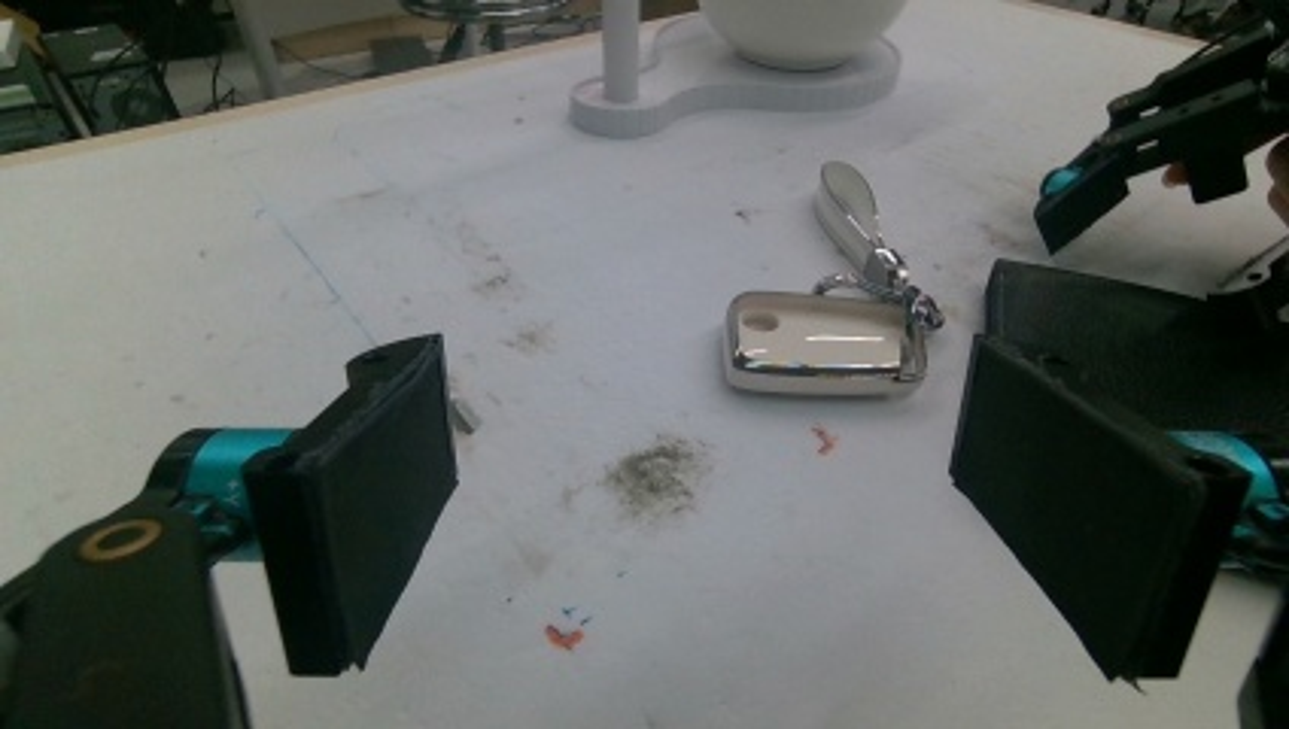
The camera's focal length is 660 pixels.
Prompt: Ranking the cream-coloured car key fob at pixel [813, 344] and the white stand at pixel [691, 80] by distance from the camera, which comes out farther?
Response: The white stand.

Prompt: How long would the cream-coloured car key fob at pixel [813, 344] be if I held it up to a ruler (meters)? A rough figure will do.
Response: About 0.07 meters.

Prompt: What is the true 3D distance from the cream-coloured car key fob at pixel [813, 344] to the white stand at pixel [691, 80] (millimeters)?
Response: About 247 millimeters.

